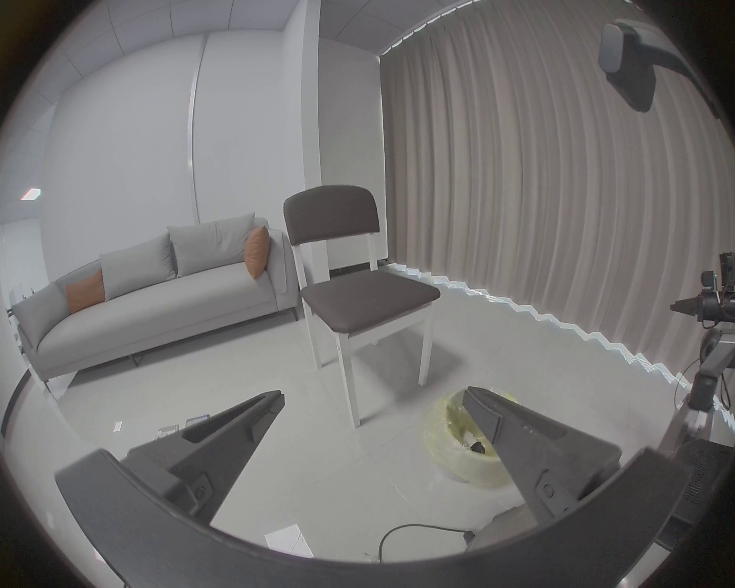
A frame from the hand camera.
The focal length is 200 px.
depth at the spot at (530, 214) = 111.1 cm.
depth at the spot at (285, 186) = 139.2 cm.
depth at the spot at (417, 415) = 66.5 cm.
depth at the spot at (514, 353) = 90.8 cm.
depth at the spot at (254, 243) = 101.0 cm.
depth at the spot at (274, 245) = 112.5 cm.
